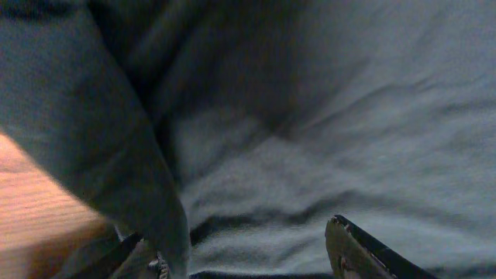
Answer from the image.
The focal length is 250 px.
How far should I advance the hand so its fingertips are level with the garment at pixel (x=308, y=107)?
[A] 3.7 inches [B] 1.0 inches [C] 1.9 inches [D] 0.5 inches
C

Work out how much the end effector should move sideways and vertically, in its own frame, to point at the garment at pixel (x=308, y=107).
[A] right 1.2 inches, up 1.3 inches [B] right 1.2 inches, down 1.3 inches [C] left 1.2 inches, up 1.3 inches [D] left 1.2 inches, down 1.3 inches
A

